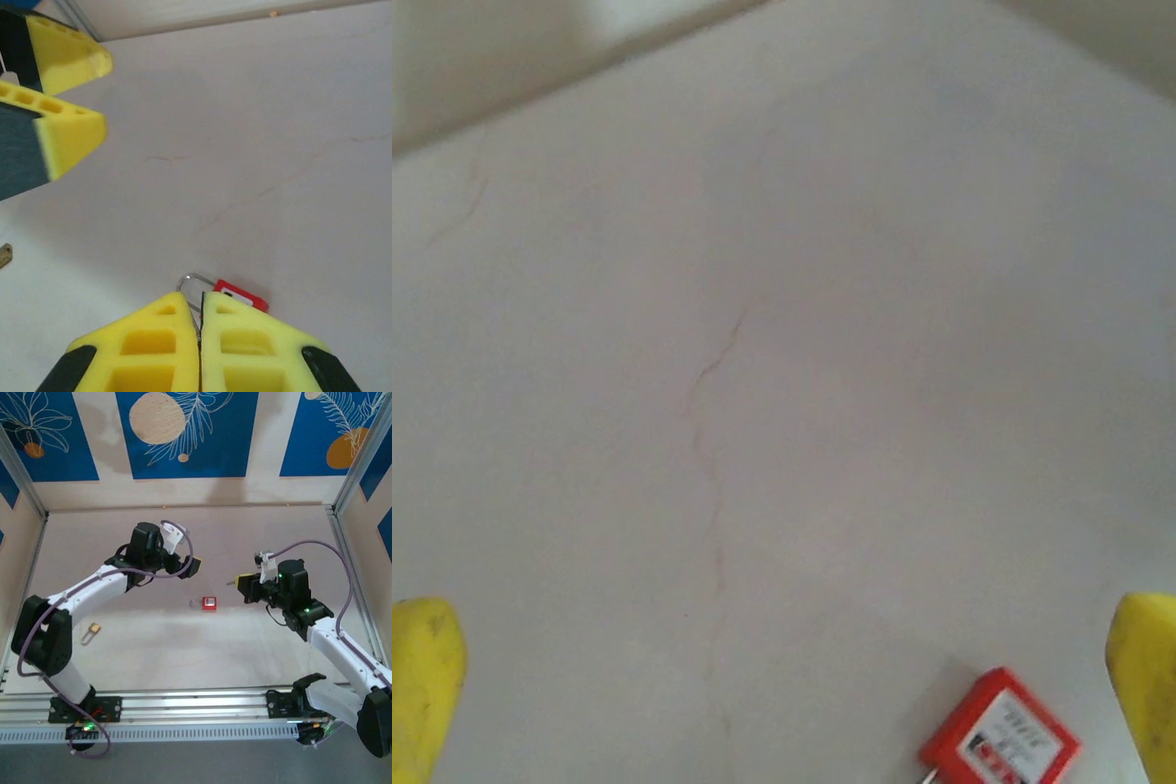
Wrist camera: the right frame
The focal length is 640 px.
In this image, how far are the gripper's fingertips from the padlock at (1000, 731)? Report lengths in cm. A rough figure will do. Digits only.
19
